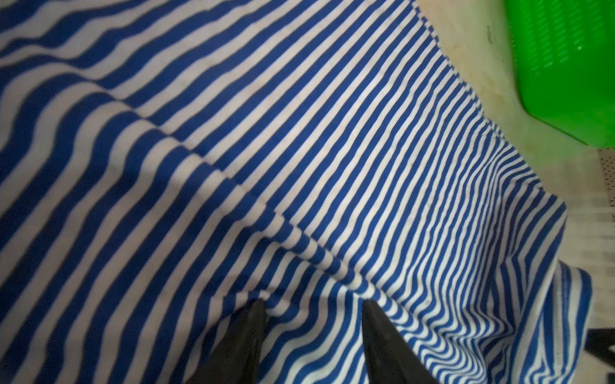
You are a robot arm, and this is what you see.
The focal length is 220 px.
**Question:** The spot at (x=373, y=18) — depth?
A) 9 cm
B) 15 cm
**Answer:** B) 15 cm

**Question:** The spot at (x=205, y=238) is how far from the camera?
A) 33 cm
B) 21 cm
C) 14 cm
D) 9 cm
**Answer:** D) 9 cm

**Question:** The spot at (x=79, y=173) or the spot at (x=213, y=71), farther from camera?
A) the spot at (x=79, y=173)
B) the spot at (x=213, y=71)
**Answer:** B) the spot at (x=213, y=71)

**Question:** Find the depth of the spot at (x=76, y=244).
A) 12 cm
B) 7 cm
C) 19 cm
D) 4 cm
**Answer:** B) 7 cm

**Question:** If I'm looking through this camera, how far away is the spot at (x=64, y=291)?
A) 10 cm
B) 5 cm
C) 15 cm
D) 7 cm
**Answer:** D) 7 cm

